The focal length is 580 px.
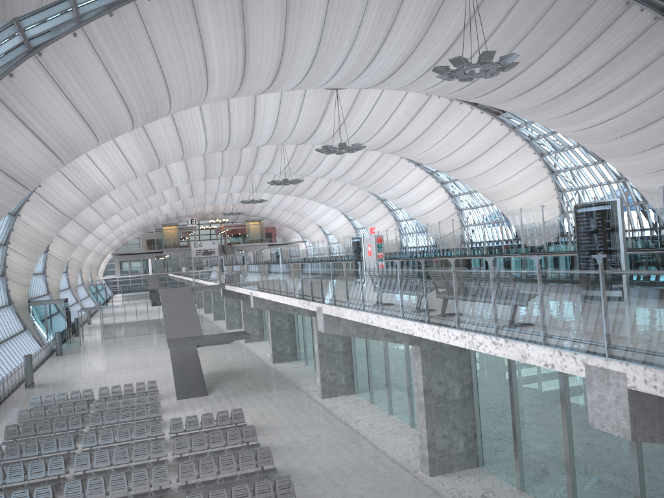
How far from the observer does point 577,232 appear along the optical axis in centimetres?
1098

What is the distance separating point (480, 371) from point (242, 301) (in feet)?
100.0

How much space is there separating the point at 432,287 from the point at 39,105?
2234cm

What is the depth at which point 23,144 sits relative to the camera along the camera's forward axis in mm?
25948

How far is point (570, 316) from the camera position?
6276mm

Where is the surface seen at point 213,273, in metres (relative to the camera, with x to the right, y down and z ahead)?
(-7.68, 1.62, 37.34)

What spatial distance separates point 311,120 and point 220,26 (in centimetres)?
2247

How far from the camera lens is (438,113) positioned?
49.9m

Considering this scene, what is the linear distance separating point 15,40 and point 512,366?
20.8 meters

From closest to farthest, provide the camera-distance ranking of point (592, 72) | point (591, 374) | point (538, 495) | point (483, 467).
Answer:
1. point (591, 374)
2. point (538, 495)
3. point (483, 467)
4. point (592, 72)

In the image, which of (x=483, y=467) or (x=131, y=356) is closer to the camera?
(x=483, y=467)

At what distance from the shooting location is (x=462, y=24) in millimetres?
30886

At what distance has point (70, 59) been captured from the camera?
2414cm

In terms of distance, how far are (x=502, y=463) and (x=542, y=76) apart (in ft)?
90.4

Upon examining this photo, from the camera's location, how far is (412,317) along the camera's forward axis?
32.9 ft

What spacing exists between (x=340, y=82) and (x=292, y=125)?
45.0 feet

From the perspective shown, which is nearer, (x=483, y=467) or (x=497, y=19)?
(x=483, y=467)

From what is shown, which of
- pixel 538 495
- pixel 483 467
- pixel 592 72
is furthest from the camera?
pixel 592 72

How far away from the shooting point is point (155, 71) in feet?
88.9

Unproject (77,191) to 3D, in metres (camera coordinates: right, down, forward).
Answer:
(-19.38, -4.37, 43.80)

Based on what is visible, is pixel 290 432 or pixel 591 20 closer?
pixel 290 432

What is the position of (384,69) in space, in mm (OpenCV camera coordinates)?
(3100, -10648, 34150)

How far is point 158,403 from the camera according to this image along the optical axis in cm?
2269
